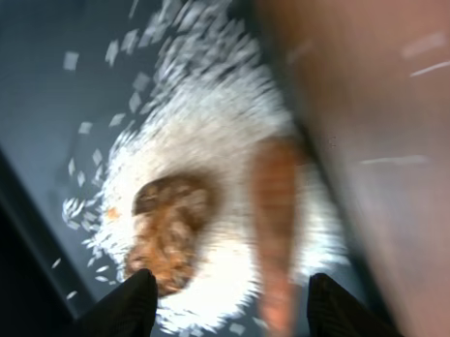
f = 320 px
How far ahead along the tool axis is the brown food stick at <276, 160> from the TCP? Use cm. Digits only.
5.4
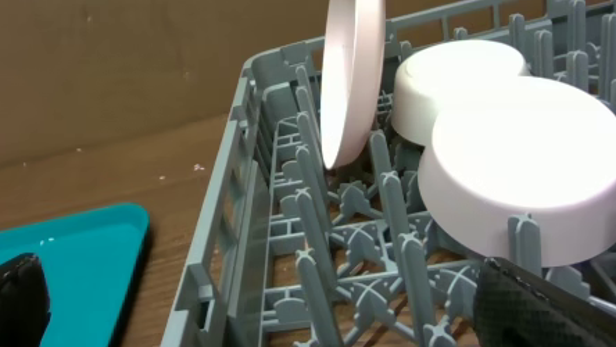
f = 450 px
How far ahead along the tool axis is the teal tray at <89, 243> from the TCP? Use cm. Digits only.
28.6
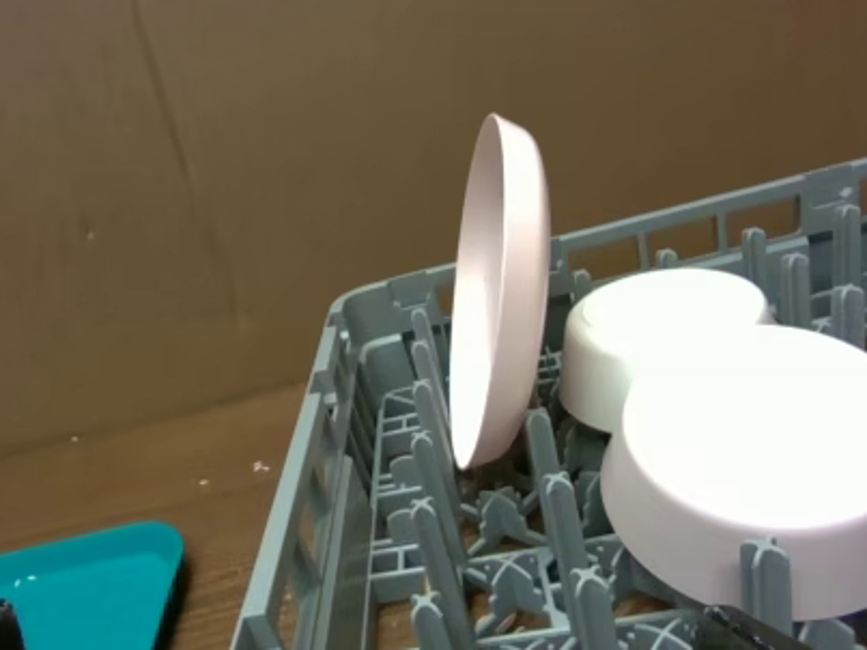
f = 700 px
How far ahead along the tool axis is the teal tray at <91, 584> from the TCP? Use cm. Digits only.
28.6
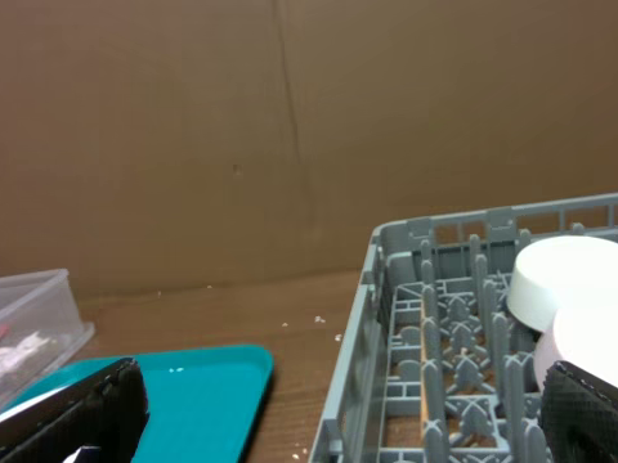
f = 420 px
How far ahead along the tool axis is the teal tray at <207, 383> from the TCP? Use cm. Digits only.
27.0
